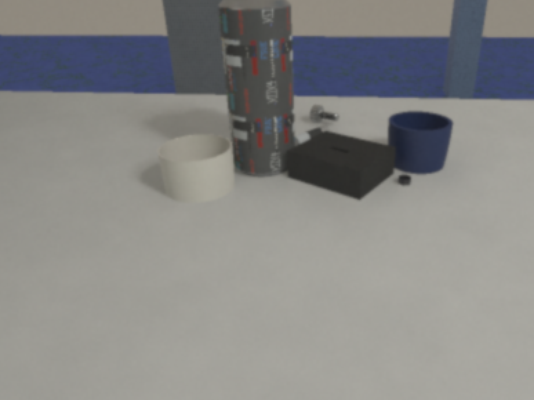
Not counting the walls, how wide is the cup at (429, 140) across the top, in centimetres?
4.6
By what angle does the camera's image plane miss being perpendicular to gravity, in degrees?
61
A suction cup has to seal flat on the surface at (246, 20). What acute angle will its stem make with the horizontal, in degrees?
0
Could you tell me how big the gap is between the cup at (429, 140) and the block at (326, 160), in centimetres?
0.6
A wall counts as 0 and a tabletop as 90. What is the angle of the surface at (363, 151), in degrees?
90
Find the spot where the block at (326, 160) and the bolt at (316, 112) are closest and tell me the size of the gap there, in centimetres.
7.5
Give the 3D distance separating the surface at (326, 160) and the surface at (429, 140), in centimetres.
8.5
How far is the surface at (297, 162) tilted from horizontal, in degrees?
89
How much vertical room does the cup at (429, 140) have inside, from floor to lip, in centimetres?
3.5
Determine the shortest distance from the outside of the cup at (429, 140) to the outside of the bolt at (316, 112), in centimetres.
8.8
